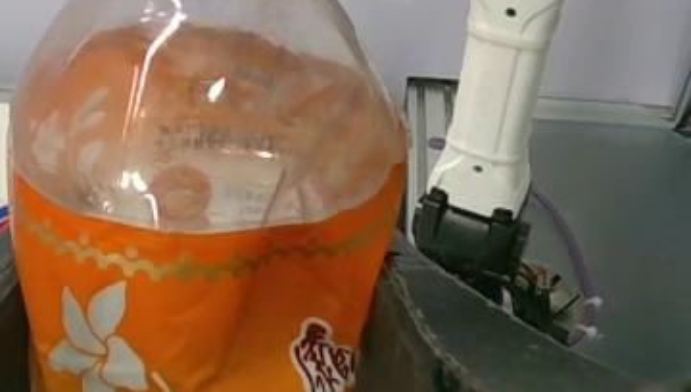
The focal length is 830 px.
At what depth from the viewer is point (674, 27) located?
88.7cm

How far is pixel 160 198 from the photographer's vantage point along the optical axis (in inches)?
3.40

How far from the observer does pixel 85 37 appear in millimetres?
88

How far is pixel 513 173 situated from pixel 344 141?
501 millimetres

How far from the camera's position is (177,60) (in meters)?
0.087

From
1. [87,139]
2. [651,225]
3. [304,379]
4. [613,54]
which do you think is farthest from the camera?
[613,54]

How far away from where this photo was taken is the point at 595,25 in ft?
2.916

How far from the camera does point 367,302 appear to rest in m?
0.107

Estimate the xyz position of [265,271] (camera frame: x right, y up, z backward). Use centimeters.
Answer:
(-0.9, -0.8, -9.2)

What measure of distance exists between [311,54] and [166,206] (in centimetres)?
2.4

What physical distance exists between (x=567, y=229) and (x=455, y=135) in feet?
0.912

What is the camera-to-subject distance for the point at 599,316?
74.3 cm

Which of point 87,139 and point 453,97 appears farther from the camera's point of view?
point 453,97

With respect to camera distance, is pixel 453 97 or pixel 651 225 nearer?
pixel 651 225

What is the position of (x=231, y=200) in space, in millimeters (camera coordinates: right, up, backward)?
(-12, 0, -89)

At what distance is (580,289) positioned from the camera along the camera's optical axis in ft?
2.505

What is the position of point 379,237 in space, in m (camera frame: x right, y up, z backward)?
(0.004, -0.005, -0.104)

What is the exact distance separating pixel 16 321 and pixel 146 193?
2.7cm

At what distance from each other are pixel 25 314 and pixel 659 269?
0.758 meters

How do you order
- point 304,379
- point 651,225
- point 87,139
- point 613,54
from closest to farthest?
point 304,379 < point 87,139 < point 651,225 < point 613,54

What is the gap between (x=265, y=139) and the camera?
0.296 feet

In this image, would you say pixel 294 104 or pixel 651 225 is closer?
pixel 294 104
